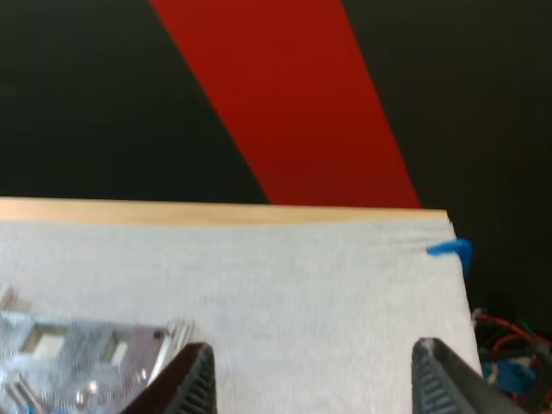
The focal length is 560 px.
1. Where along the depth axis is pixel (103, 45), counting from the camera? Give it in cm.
97.5
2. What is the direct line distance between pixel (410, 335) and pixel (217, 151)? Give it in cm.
61.3
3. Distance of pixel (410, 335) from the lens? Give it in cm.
62.1
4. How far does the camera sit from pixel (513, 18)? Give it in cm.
87.6
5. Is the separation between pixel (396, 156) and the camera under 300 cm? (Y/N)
Y
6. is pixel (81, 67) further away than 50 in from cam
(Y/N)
N
